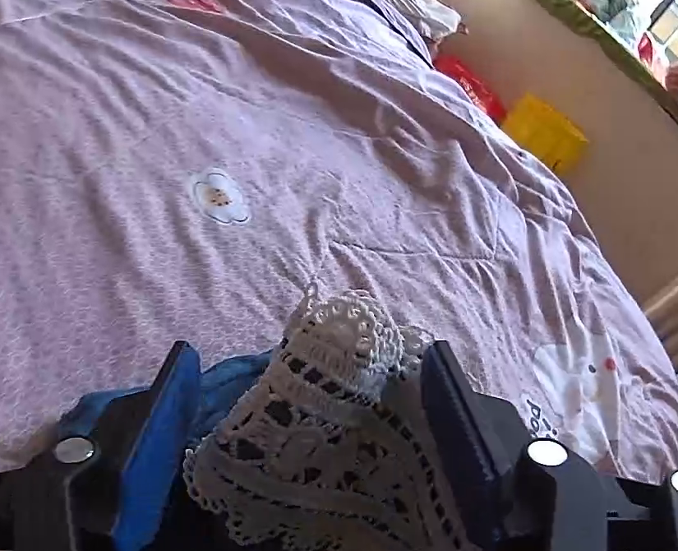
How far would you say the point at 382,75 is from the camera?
39.8 cm

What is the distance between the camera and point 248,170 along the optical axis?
0.272 m

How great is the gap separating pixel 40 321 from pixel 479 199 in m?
0.313

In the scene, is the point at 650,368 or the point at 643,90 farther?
the point at 643,90

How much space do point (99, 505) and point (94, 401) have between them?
8.9 cm

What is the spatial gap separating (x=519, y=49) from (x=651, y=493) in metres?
1.799

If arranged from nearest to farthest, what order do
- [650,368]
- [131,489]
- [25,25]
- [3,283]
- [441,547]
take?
1. [131,489]
2. [441,547]
3. [3,283]
4. [25,25]
5. [650,368]

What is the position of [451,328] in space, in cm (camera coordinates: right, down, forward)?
(6.1, 2.9, 26.8)

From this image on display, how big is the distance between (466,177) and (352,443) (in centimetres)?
30.9

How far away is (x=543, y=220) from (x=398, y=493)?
40.8 centimetres

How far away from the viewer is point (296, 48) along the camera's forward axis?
363 millimetres

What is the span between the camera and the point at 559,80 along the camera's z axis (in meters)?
1.504

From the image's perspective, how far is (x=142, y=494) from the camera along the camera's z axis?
0.072m

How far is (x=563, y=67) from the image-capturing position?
4.871ft

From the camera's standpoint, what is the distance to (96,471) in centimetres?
6.8

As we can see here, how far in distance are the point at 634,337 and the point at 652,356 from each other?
34 millimetres

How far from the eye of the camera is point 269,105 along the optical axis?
1.089 feet

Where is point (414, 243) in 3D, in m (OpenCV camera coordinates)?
(0.047, -0.019, 0.313)

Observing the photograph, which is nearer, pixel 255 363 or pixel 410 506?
pixel 410 506

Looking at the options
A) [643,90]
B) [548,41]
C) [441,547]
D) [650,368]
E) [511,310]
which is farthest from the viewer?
[548,41]

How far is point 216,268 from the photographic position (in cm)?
21.8

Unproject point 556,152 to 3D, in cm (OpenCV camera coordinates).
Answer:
(67.7, -36.5, 142.9)

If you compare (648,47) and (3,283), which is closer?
(3,283)
